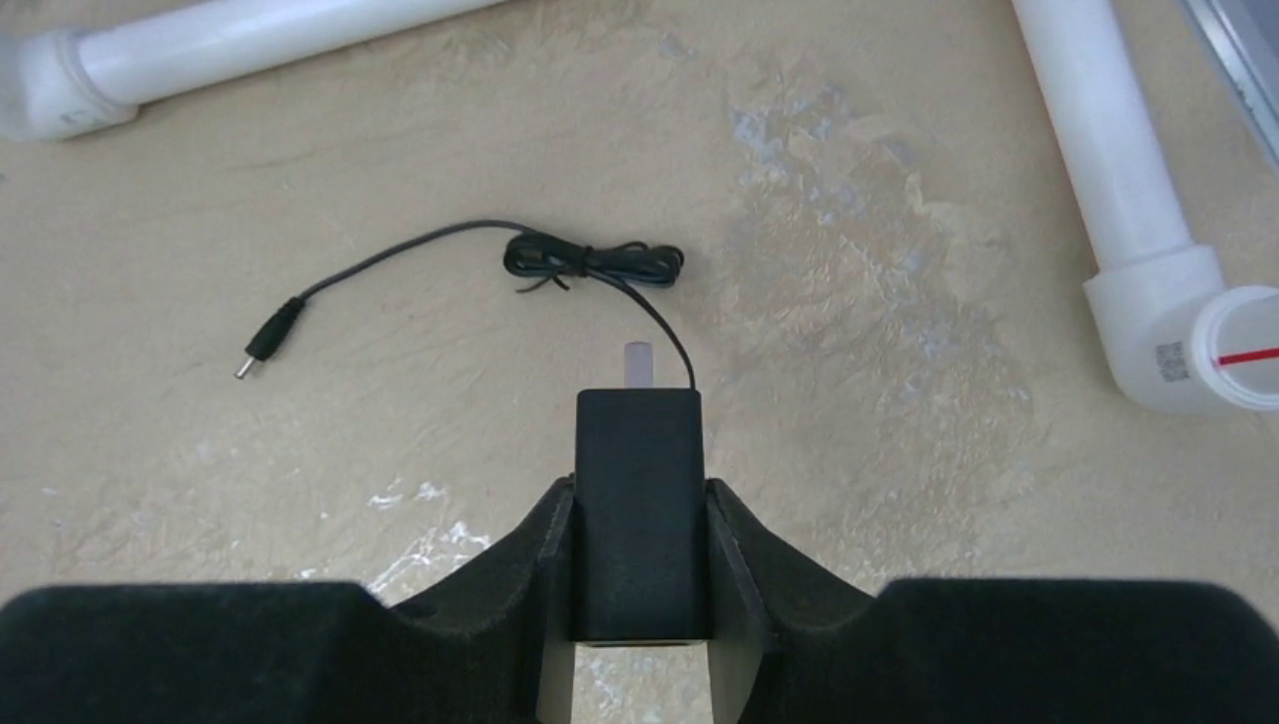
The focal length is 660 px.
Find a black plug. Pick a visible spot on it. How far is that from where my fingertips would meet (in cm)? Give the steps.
Where the fingertips would meet: pixel (643, 487), depth ≈ 14.8 cm
Black plug: pixel (269, 338), depth ≈ 24.1 cm
Forward = object depth - fingertip depth = 24.1 - 14.8 = 9.3 cm
Right of the fingertips ≈ -14.0 cm
Down from the fingertips ≈ -3.8 cm
Total distance = √(forward² + right² + down²) = √(9.3² + (-14.0)² + (-3.8)²) = 17.2 cm
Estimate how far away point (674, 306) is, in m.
0.234
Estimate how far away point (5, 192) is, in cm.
26.0
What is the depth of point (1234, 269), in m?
0.220
